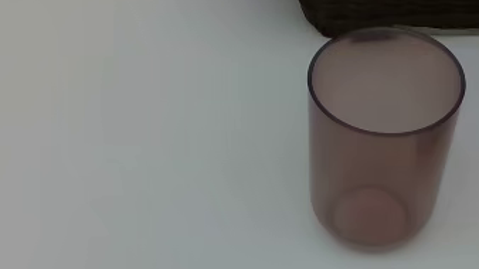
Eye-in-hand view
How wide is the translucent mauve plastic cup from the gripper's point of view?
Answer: About 0.065 m.
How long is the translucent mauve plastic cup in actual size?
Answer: Estimated 0.113 m.
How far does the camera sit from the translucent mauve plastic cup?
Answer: The camera is 0.365 m from the translucent mauve plastic cup.
